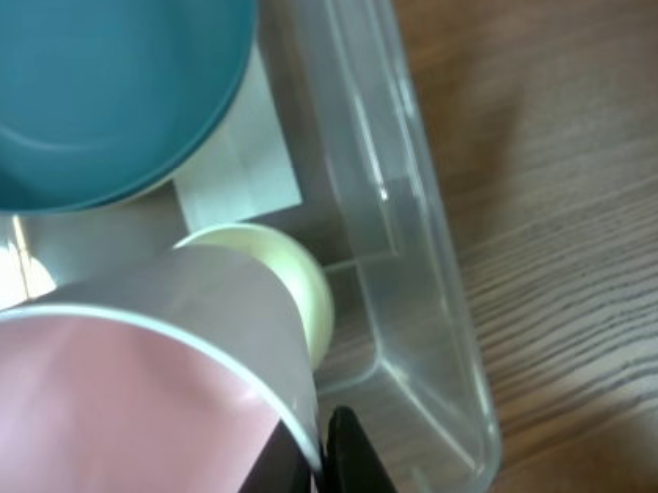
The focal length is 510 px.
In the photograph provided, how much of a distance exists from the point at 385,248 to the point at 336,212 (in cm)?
3.8

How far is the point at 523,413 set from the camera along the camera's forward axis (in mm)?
336

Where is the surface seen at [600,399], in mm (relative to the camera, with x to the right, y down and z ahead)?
(183, 103, 341)

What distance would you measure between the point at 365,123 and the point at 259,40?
82 millimetres

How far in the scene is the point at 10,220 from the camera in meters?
0.302

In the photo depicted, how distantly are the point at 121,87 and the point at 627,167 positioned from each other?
320 mm

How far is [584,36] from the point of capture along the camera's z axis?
33.3 centimetres

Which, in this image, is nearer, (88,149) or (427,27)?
(88,149)

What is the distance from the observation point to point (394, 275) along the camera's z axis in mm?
325

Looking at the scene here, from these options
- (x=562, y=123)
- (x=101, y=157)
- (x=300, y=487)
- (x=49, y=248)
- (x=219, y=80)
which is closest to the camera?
(x=300, y=487)

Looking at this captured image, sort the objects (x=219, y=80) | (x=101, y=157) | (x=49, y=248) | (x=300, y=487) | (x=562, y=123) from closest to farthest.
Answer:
(x=300, y=487), (x=219, y=80), (x=101, y=157), (x=49, y=248), (x=562, y=123)

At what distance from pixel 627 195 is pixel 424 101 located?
150mm

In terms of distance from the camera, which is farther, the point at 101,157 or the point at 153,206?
the point at 153,206

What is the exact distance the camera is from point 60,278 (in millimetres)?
305

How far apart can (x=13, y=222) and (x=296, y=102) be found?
7.27 inches

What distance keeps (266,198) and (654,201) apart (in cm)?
25.7

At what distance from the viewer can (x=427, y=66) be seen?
0.324m

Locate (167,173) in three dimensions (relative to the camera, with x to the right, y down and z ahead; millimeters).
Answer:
(-74, -33, 234)

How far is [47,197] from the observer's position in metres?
0.247

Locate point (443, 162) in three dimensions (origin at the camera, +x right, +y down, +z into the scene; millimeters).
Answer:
(73, -53, 326)

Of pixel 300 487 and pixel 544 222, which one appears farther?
pixel 544 222

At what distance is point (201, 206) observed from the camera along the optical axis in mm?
310

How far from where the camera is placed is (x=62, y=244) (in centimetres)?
30.5
